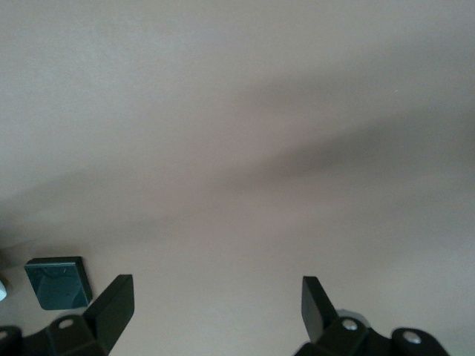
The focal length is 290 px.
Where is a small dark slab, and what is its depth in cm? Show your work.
Location: (58, 282)
Edge pixels: (31, 285), (88, 281)
Size in the image = sqrt((88 - 31)^2 + (285 - 281)^2) = 57 px
Physical size: about 7.7 cm
Depth = focal length * physical size / size in the image = 290 * 7.7 / 57 = 39.2 cm
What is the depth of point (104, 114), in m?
0.334
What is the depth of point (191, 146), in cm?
35.0
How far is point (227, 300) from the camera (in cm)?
44.2
